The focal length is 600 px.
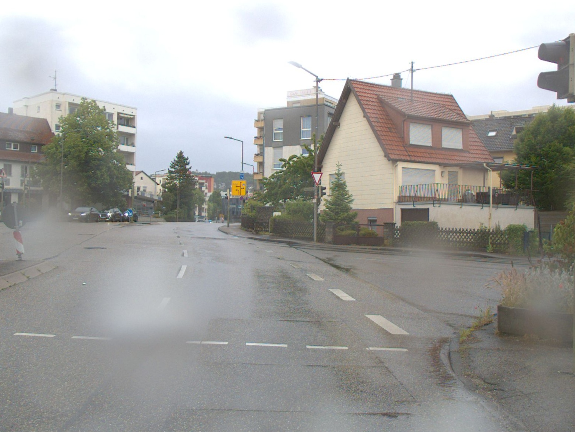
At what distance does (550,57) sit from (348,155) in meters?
31.0

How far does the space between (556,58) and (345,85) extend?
30.6 metres

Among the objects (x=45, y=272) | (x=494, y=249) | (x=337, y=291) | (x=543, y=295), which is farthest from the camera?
(x=494, y=249)

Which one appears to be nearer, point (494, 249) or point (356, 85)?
point (494, 249)

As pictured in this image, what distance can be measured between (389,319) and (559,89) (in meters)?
4.20

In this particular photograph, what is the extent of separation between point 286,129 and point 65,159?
28860 millimetres

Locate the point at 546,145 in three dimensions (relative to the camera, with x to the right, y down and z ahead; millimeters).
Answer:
(17067, -4412, 39864)

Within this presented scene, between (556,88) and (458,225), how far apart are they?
1013 inches

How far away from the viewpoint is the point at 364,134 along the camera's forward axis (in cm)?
3521

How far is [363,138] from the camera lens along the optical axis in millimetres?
35262

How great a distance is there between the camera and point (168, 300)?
10.2 m

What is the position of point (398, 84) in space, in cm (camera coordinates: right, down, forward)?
(696, -783, 3778)

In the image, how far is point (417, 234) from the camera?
28.9 m

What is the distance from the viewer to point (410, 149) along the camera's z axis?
33695mm

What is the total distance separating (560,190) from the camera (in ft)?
129

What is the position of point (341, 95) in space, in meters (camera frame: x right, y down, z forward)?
(3.25, -6.94, 36.53)

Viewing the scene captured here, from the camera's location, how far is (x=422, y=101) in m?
37.6

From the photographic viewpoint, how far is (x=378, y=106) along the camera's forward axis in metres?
35.4

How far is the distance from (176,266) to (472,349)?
10620mm

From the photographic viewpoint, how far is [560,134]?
1571 inches

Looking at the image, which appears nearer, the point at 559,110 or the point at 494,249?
the point at 494,249

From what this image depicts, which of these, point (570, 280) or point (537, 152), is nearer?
point (570, 280)

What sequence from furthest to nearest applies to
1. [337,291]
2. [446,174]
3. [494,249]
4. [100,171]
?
[100,171] → [446,174] → [494,249] → [337,291]
